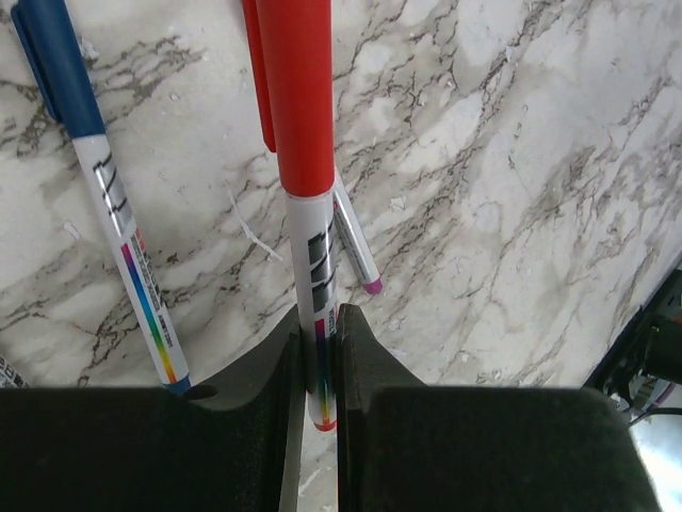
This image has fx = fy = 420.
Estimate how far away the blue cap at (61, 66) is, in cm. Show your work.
Actual span ≈ 1.4 cm
Edge pixels: (35, 75), (82, 60)
Apparent span = √((82 − 35)² + (75 − 60)²) = 49 px
Depth = focal length × actual span / apparent span = 420 × 1.4 / 49 = 12.0 cm
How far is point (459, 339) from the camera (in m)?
0.273
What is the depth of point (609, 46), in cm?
31.3
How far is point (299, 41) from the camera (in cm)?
6.3
